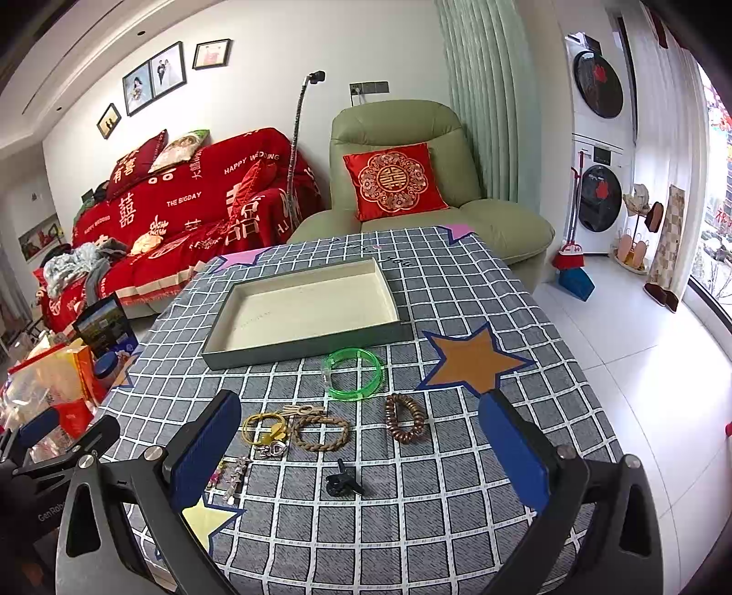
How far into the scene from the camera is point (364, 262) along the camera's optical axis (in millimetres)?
532

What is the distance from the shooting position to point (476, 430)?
0.256m

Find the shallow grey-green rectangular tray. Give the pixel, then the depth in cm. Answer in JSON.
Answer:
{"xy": [302, 348], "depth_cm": 36.7}

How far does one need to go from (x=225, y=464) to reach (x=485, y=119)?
5.278 ft

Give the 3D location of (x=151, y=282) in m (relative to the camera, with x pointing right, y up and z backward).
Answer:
(-1.121, 0.163, -1.217)

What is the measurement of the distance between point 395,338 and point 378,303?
99 millimetres

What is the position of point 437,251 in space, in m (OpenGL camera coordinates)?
(0.174, 0.134, -0.597)

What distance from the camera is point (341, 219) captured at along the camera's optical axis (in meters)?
1.082

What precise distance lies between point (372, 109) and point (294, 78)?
2.394 ft

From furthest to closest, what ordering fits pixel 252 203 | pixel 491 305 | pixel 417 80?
pixel 417 80, pixel 252 203, pixel 491 305

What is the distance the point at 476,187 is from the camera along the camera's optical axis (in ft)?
4.162

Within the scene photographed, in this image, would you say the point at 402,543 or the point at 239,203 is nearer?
the point at 402,543

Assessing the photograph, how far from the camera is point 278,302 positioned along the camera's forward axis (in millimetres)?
501

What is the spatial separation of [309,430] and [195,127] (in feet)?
7.445

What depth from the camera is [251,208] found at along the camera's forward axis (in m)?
1.032

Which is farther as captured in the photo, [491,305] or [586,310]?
[586,310]

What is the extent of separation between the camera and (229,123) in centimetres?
151.7

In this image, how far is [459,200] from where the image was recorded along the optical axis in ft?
4.066
